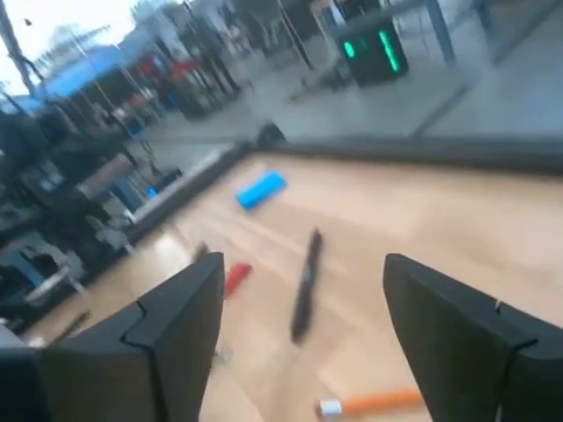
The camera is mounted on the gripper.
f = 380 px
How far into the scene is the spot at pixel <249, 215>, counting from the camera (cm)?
55.8 centimetres
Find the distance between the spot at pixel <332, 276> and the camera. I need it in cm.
35.4 centimetres
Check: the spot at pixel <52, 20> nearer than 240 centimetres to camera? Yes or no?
no
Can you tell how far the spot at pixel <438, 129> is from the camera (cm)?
215.3 centimetres
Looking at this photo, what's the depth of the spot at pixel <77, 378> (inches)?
1.5 inches
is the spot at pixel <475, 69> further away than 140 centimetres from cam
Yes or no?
yes
